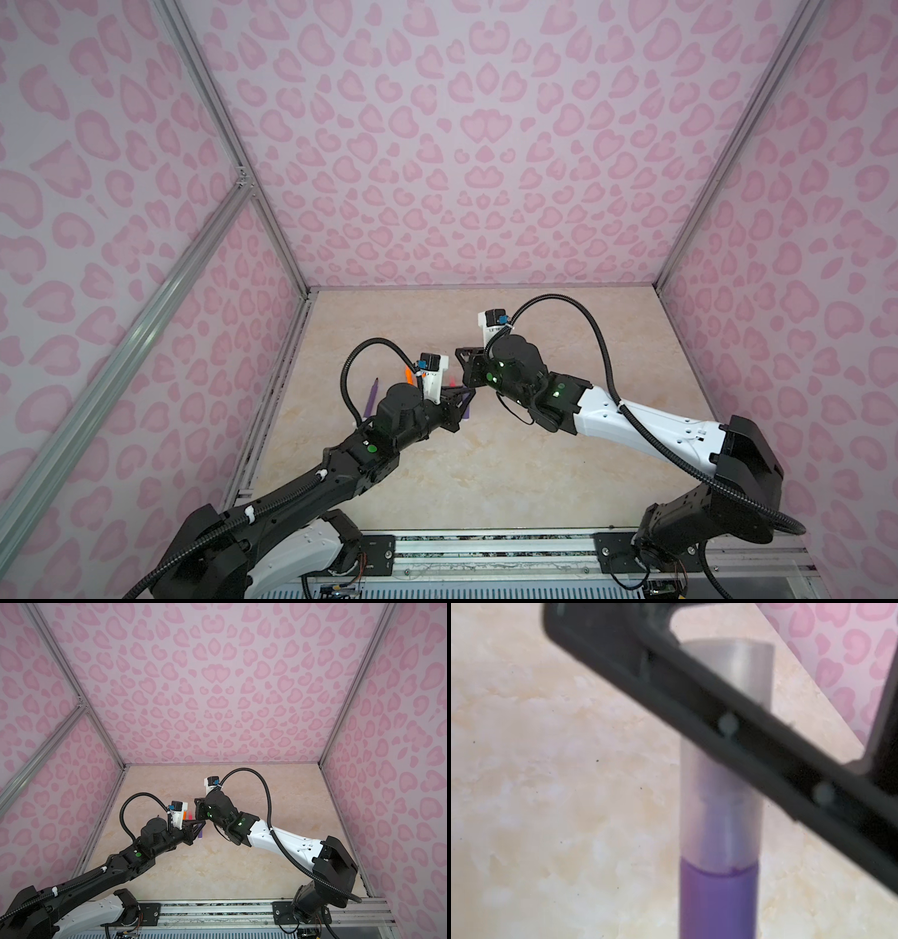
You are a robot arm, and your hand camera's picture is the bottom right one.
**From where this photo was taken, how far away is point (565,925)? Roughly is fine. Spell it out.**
Eleven inches

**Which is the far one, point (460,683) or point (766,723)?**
Point (460,683)

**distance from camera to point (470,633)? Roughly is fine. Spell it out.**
Fifteen inches

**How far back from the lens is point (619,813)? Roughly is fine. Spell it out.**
Fourteen inches

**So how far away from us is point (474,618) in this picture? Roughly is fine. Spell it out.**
Sixteen inches

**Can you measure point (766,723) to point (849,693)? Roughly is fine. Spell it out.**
Thirty inches

